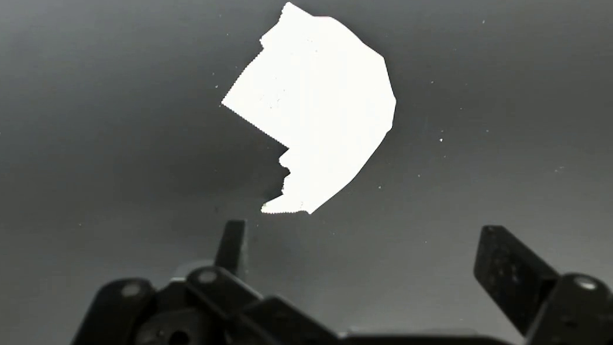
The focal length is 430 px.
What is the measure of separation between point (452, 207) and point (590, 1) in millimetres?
246

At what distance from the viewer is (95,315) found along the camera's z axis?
0.311 ft

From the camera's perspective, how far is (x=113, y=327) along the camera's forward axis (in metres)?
0.09

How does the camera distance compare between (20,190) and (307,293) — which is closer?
(20,190)

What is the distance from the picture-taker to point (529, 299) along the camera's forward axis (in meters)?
0.13

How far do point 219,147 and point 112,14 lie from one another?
0.534 ft

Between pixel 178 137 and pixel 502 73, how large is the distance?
34.4 cm

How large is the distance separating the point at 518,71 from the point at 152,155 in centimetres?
39.4

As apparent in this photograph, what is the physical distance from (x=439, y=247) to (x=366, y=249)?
0.311 ft

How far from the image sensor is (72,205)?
1.599ft

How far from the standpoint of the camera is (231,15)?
0.41 m

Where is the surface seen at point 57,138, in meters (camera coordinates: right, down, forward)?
(-0.267, -0.036, 0.449)

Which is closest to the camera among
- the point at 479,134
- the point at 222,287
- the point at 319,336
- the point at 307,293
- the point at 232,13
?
the point at 319,336

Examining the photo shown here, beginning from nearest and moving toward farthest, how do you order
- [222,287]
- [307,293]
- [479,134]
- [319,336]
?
[319,336]
[222,287]
[479,134]
[307,293]

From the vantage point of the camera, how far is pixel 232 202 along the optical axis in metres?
0.50

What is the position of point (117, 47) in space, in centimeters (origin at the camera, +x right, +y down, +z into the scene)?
(-18.3, -12.1, 41.1)

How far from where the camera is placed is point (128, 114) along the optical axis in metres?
0.44

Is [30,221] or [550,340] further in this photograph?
[30,221]

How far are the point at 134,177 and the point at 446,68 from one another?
35.4cm

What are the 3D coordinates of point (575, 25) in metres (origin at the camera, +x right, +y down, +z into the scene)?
(0.260, -0.142, 0.438)

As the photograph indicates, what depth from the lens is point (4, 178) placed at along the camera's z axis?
1.525 feet

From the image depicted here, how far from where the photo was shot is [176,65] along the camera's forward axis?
42.4cm
